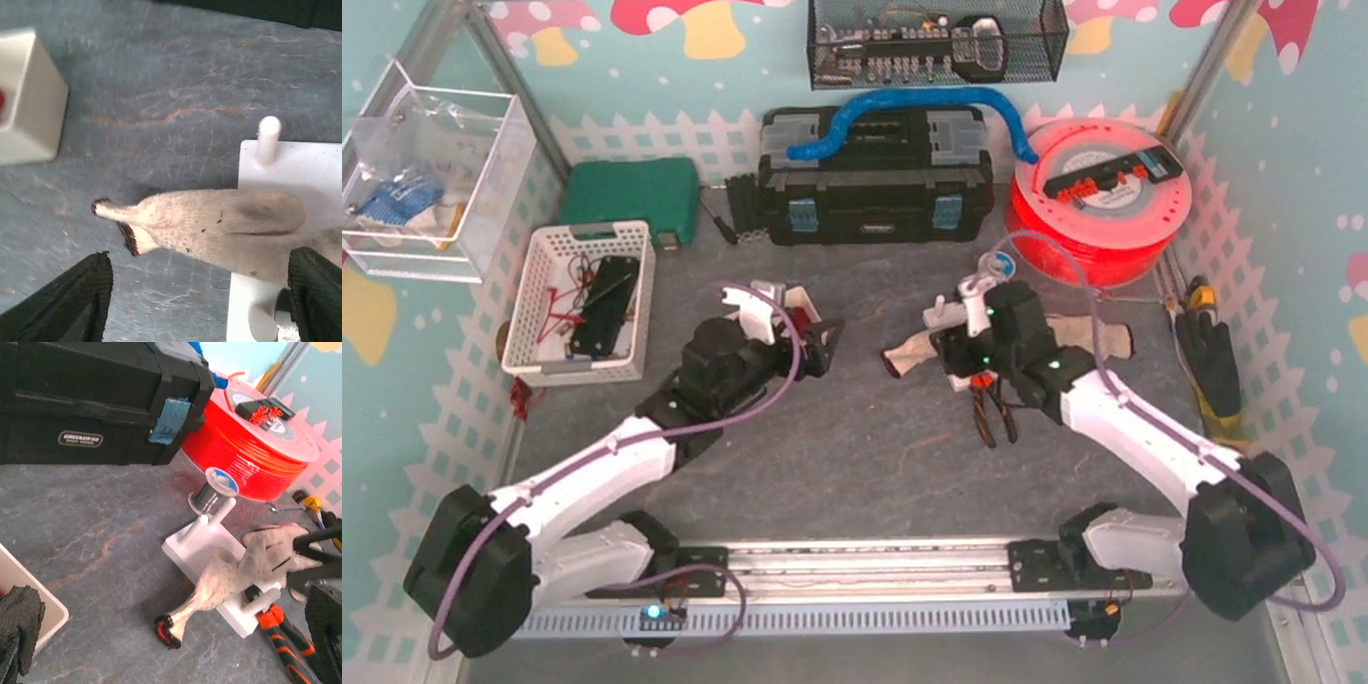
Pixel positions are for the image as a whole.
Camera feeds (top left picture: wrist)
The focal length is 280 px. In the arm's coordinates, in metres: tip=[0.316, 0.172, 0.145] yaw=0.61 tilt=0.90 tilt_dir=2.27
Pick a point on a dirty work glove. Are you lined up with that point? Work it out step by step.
Dirty work glove: at (228, 221)
Going straight down, the gripper lands at: (215, 283)
Error right in the picture ~ 0.012 m
Error up in the picture ~ 0.032 m
Picture right, in the arm's axes = (cos(yaw), sin(yaw)) = (cos(0.61), sin(0.61)) = (0.820, 0.573)
Picture up, in the arm's axes = (-sin(yaw), cos(yaw)) = (-0.573, 0.820)
Move = error right * picture right + error up * picture up = 0.012 * (0.820, 0.573) + 0.032 * (-0.573, 0.820) = (-0.008, 0.033) m
Goal = tip + move = (0.316, 0.172) + (-0.008, 0.033) = (0.308, 0.205) m
Distance to move = sqrt((-0.008)**2 + 0.033**2) = 0.034 m
Lined up (within 0.02 m)? 0.034 >= 0.02, so no
